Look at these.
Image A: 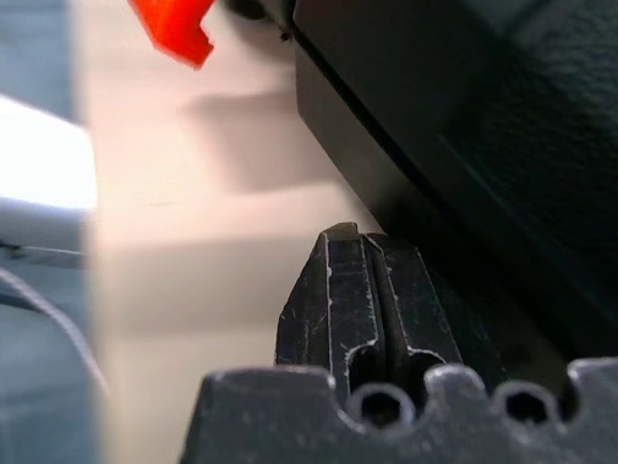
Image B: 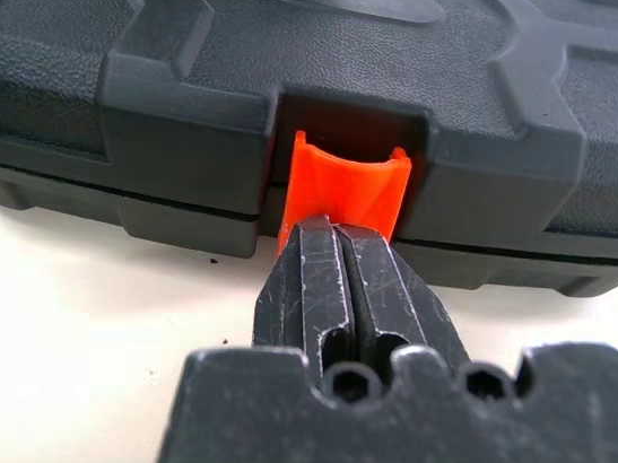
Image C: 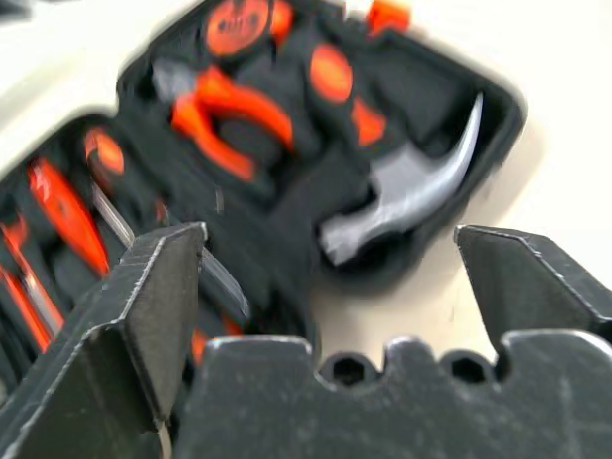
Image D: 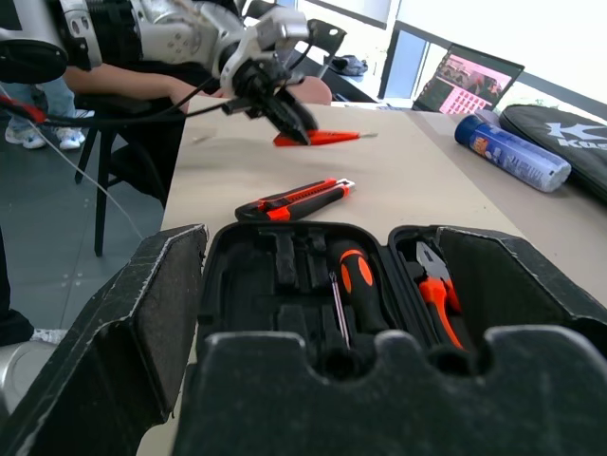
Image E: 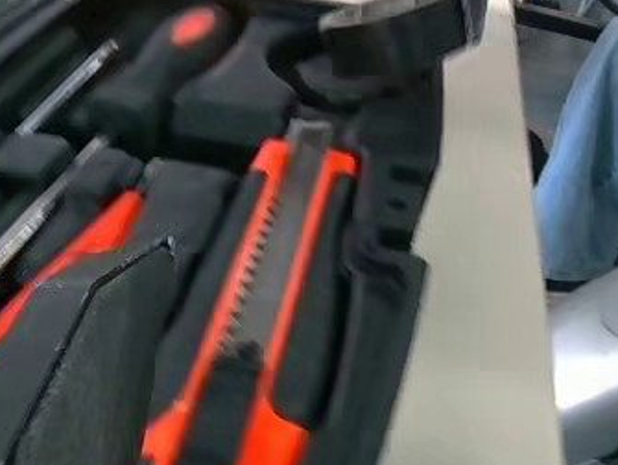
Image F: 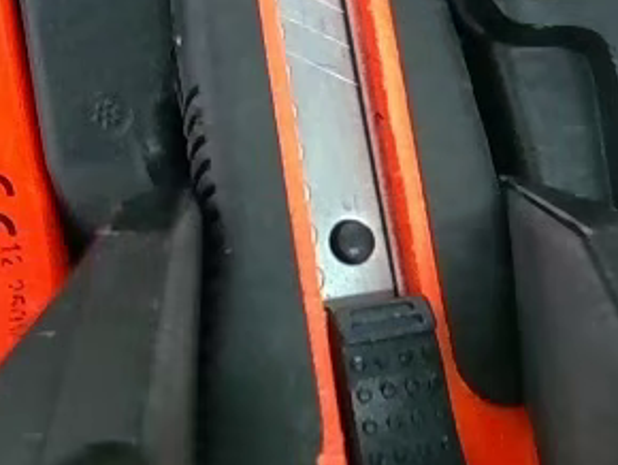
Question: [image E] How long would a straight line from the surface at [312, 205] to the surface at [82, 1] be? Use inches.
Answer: 5.7 in

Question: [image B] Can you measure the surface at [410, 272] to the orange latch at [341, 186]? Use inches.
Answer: 1.2 in

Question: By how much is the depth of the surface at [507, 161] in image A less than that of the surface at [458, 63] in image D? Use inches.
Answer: 40.5 in

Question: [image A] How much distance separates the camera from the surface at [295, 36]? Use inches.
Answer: 3.9 in

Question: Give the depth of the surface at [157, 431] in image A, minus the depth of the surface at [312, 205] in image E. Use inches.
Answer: -4.1 in

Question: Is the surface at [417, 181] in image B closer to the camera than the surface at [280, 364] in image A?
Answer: no

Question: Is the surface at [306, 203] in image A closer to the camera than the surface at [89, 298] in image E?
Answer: no

